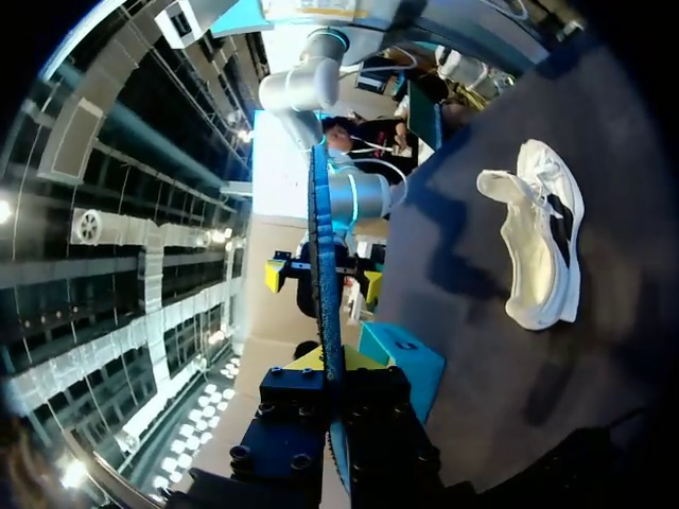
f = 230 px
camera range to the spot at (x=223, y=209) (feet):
19.9
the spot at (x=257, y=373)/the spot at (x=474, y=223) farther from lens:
spot at (x=257, y=373)
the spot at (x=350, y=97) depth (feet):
7.1
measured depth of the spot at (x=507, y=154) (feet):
1.1
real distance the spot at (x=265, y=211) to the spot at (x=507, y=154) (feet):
7.0
